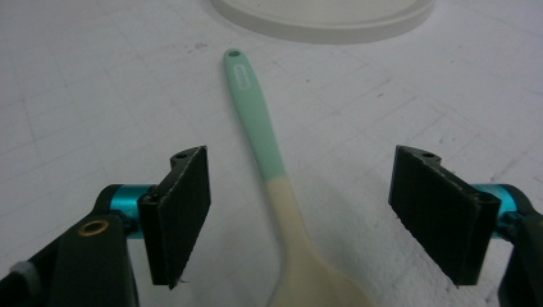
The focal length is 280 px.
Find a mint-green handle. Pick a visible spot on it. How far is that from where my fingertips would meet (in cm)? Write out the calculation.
Where the fingertips would meet: pixel (293, 169), depth ~ 11.2 cm
Mint-green handle: pixel (247, 97), depth ~ 16.2 cm
Ahead = object depth - fingertip depth = 16.2 - 11.2 = 5.0 cm
Right of the fingertips ~ -2.3 cm
Down from the fingertips ~ -3.9 cm
Straight-line distance = sqrt(ahead**2 + right**2 + down**2) = sqrt(5.0**2 + (-2.3)**2 + (-3.9)**2) = 6.7 cm
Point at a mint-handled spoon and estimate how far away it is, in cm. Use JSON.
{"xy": [314, 285], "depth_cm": 10.3}
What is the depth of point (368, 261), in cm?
10.9
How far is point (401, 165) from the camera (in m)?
0.09
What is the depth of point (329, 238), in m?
0.12
